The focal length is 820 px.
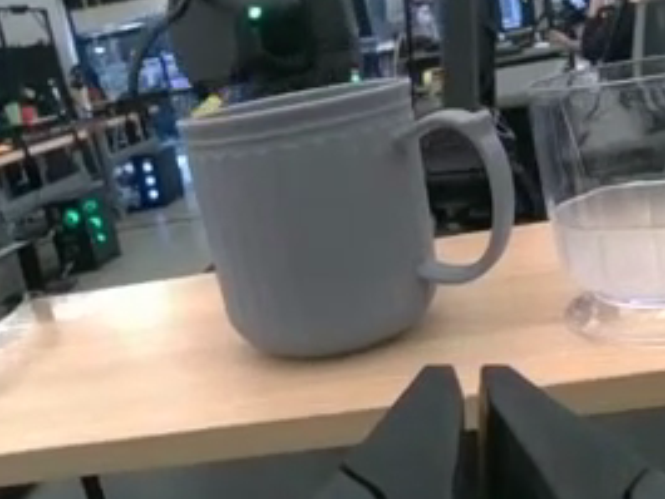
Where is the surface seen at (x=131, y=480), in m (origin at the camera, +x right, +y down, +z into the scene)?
(-0.135, 0.156, 0.557)

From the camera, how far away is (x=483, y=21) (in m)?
0.705

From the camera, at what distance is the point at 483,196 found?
70.1 cm

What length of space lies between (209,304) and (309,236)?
0.407 ft

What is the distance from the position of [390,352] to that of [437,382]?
19.2 centimetres

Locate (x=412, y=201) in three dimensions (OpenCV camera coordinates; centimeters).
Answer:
(2.9, -1.7, 29.0)

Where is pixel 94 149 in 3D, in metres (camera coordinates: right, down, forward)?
(-1.461, -0.618, 5.159)

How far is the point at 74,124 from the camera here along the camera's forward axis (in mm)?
5015

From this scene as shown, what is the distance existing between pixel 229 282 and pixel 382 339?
0.059 m

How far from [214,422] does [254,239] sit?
63mm

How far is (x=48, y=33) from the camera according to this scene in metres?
4.926

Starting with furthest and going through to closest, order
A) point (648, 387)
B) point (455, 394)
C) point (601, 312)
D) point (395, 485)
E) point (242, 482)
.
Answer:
point (242, 482) → point (601, 312) → point (648, 387) → point (455, 394) → point (395, 485)

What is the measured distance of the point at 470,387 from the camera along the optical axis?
24.8cm

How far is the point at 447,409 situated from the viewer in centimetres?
8.8

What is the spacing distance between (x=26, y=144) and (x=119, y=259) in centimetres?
84.0

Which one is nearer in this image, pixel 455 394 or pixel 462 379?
pixel 455 394

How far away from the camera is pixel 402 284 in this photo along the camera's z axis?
290 millimetres

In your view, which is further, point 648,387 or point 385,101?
point 385,101

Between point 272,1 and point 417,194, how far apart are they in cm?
25.8

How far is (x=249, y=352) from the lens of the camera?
0.317 m

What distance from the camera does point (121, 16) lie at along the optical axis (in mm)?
4998

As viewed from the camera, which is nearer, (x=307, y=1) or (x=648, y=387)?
(x=648, y=387)

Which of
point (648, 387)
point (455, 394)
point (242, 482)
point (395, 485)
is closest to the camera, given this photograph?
point (395, 485)
